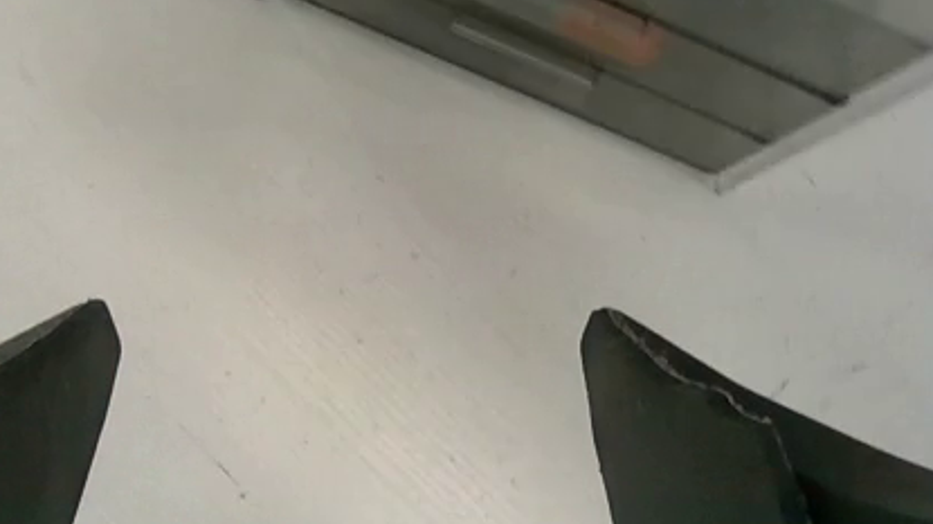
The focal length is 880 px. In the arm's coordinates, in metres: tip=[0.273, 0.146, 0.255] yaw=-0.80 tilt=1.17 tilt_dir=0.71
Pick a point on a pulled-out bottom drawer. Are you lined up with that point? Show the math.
Pulled-out bottom drawer: at (408, 14)
Spot straight below the gripper: (283, 416)
Gap right in the picture ≈ 0.047 m
Gap up in the picture ≈ 0.177 m
Picture right, in the arm's axes = (cos(yaw), sin(yaw)) = (cos(-0.80), sin(-0.80)) = (0.697, -0.717)
Picture up, in the arm's axes = (-sin(yaw), cos(yaw)) = (0.717, 0.697)
Move = gap right × picture right + gap up × picture up = 0.047 × (0.697, -0.717) + 0.177 × (0.717, 0.697) = (0.160, 0.090) m
Target = tip + move = (0.273, 0.146) + (0.160, 0.090) = (0.433, 0.236) m
Length of the move = √(0.160² + 0.090²) = 0.184 m
Lined up (within 0.02 m)? 0.184 ≥ 0.02, so no
